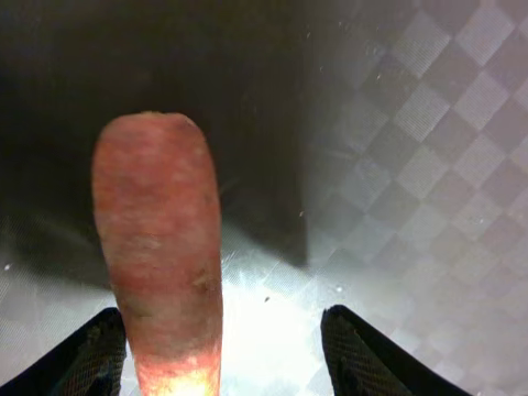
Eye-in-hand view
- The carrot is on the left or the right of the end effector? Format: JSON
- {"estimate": "left"}
